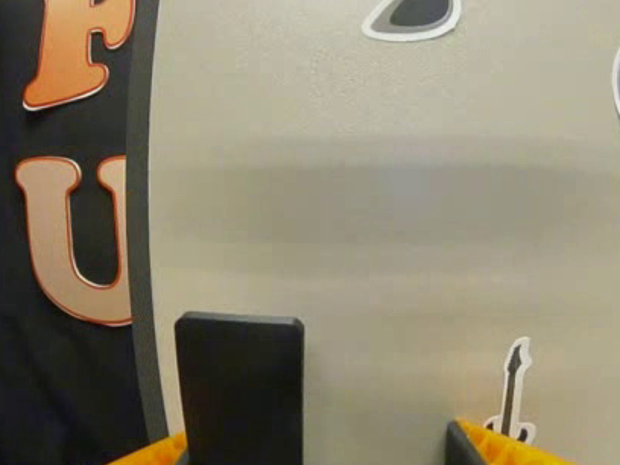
[INFO] camera-to-shoe cabinet door at x=503, y=222 distance: 5.1 inches
[INFO] depth at the guitar sticker at x=511, y=389: 5.3 inches
[INFO] more distant of point x=552, y=117 / point x=17, y=142: Point x=17, y=142
[INFO] range the shoe cabinet door at x=503, y=222 to point x=617, y=295: 1.8 inches
[INFO] larger camera distance point x=617, y=295 or point x=79, y=108: Point x=79, y=108
[INFO] point x=269, y=41 camera distance: 5.3 inches
